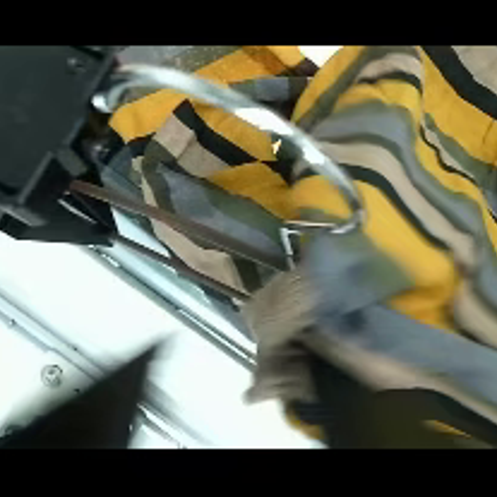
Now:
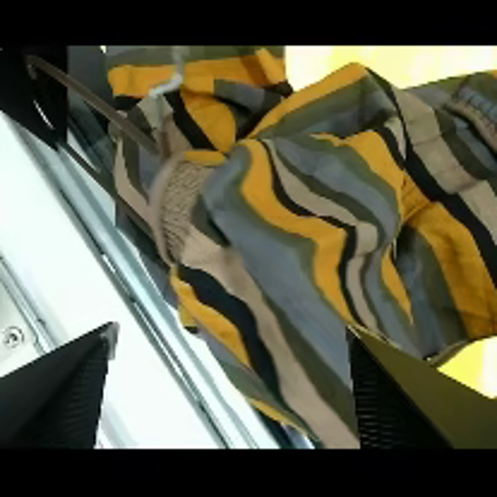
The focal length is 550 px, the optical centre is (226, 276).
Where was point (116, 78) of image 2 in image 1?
[121, 123]
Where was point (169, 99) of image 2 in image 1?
[184, 120]
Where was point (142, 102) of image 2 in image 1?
[158, 134]
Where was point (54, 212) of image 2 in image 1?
[105, 281]
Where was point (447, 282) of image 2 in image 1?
out of view
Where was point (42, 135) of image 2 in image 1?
[88, 239]
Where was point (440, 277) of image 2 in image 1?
out of view
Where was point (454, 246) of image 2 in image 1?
out of view
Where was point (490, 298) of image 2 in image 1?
out of view
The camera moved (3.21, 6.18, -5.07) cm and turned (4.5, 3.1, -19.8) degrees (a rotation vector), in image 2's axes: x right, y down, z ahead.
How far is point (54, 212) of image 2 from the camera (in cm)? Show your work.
Same point in image 1: (105, 281)
Lens distortion: small
Corrected for the turn = (105, 281) rotated by (-4.5, -3.1, 19.8) degrees = (72, 277)
Disparity in y = 277 − 212 = 65 px
Pixels from centre = 277 − 276 = 1 px
Depth = (focal length × move down − pixels from centre × move ahead) ÷ disparity = (550 × 6.18 − 1 × (-5.07)) ÷ 65 = (3399 − (-5.07)) ÷ 65 = 3404.07 ÷ 65 = 52.4 cm
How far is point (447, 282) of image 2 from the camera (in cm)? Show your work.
Same point in image 1: out of view, so can't triangulate
Depth ≈ 43.9 cm
